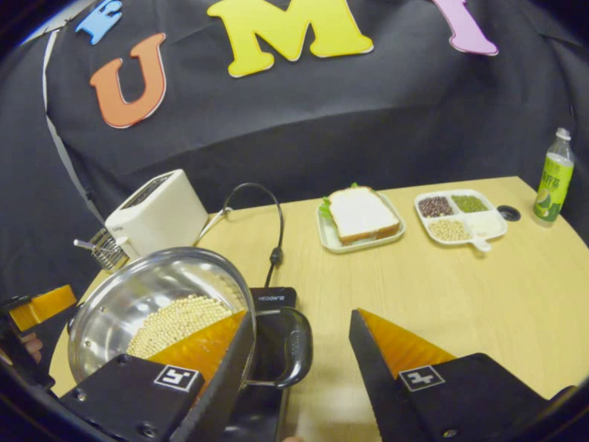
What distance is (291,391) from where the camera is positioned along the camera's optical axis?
212 millimetres

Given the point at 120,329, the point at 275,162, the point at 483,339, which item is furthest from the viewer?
the point at 275,162

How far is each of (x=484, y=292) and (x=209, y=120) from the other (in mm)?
719

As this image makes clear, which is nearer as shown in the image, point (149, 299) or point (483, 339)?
point (483, 339)

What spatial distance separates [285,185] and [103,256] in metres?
0.543

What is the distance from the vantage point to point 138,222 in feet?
1.196

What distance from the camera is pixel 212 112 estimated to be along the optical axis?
0.543 m

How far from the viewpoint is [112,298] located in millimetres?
243

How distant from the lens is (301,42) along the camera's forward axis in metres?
0.424

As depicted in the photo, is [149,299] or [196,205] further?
[196,205]

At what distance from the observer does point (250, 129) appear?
56.8cm

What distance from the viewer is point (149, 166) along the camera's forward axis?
631mm

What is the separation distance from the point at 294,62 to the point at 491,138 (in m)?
0.631

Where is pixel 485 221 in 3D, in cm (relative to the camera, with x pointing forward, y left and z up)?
(34.1, -35.6, 0.0)

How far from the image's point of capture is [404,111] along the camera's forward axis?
19.98 inches

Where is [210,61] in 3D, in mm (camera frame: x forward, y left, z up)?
(456, 217, 464)

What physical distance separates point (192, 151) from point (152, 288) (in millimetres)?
473

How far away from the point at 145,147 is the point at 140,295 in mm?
550

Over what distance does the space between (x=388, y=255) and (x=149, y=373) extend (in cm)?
37.3

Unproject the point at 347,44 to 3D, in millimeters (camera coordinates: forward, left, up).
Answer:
(416, -125, 486)

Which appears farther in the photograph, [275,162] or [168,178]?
[275,162]

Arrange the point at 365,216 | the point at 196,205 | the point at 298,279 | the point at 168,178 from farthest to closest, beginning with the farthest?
1. the point at 196,205
2. the point at 168,178
3. the point at 365,216
4. the point at 298,279

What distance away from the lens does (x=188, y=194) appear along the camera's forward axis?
1.712 feet
